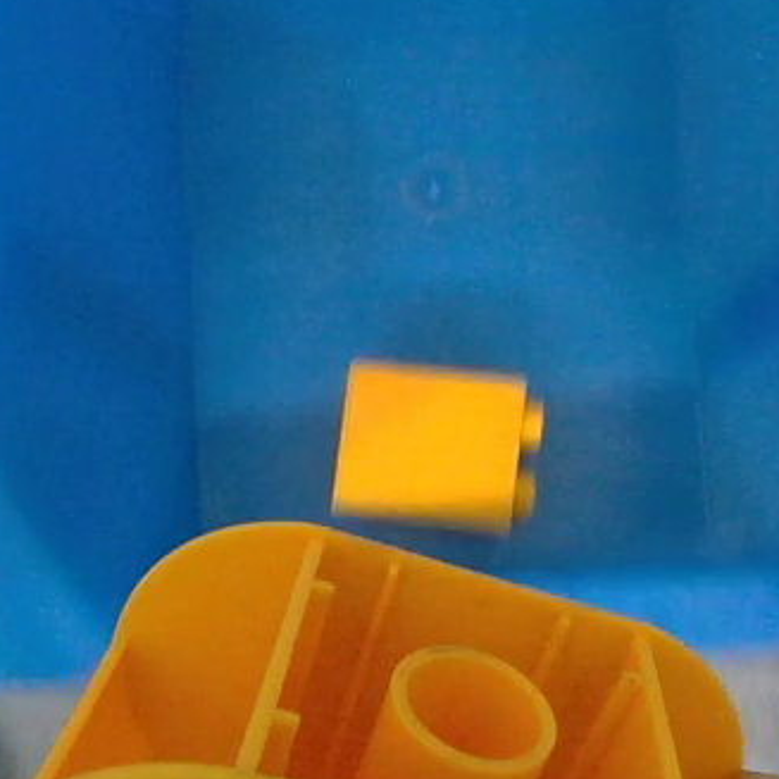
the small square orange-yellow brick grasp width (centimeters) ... 3.8
